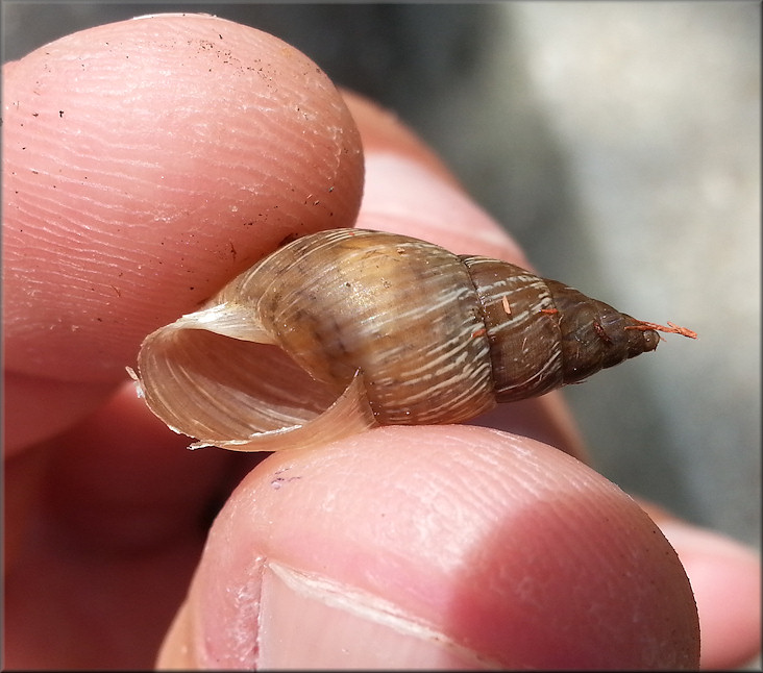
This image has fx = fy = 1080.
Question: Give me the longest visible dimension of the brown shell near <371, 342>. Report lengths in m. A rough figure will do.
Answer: Approx. 0.02 meters

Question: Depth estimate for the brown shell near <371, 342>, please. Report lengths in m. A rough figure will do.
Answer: Approx. 0.05 meters

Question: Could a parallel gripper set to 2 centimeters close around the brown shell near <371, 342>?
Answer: Yes

